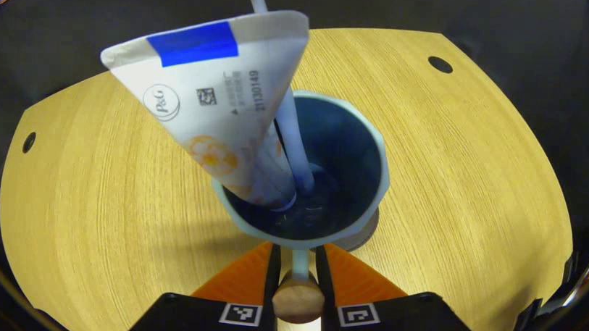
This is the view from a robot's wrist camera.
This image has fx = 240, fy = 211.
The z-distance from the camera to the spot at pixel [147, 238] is 0.22 meters.
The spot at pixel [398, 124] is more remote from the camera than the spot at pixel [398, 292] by 0.22 meters.
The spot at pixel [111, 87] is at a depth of 0.32 meters.
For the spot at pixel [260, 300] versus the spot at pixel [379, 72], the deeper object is the spot at pixel [379, 72].
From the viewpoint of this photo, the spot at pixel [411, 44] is 0.40 meters away.
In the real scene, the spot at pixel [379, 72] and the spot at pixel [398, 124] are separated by 0.12 meters, point to point.
